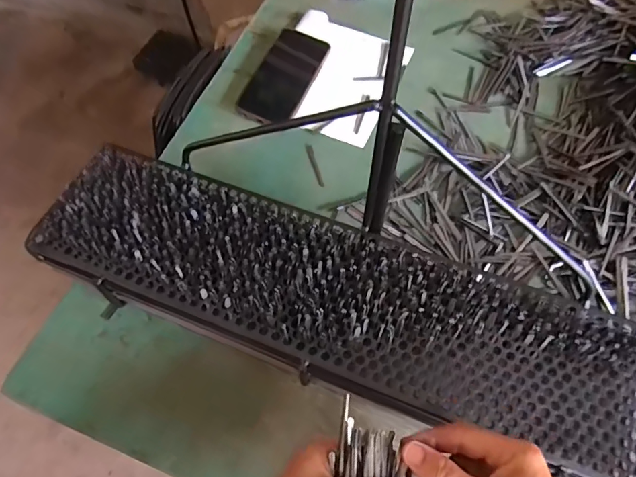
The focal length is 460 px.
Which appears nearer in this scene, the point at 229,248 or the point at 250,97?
the point at 229,248

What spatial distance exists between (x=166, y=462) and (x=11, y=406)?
85.3cm

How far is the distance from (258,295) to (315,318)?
0.182 ft

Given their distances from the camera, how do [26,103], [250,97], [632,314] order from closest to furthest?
[632,314] → [250,97] → [26,103]

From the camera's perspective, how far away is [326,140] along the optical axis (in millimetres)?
605

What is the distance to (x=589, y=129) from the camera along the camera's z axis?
589 mm

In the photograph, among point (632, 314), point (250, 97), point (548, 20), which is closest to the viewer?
point (632, 314)

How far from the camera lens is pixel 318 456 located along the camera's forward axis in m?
0.328

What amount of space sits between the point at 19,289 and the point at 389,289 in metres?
1.094

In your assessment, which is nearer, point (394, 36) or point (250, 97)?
point (394, 36)

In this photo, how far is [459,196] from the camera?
0.555 meters

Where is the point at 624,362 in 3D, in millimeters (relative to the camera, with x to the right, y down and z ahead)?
(259, 104, 391)

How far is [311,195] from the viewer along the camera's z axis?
56.5 centimetres

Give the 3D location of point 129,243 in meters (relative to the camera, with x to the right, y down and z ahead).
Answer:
(-0.180, 0.005, 0.444)

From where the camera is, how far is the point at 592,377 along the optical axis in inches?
15.33

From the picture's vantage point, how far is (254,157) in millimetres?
596

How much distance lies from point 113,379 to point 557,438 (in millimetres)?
407

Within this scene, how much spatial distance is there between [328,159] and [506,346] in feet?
1.012

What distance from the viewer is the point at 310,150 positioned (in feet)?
1.968

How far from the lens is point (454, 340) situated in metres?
0.400

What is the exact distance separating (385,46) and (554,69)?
23.5 cm

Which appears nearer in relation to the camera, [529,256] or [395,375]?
[395,375]

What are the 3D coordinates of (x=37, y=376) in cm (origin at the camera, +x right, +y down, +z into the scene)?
(-28.1, 13.8, 46.1)
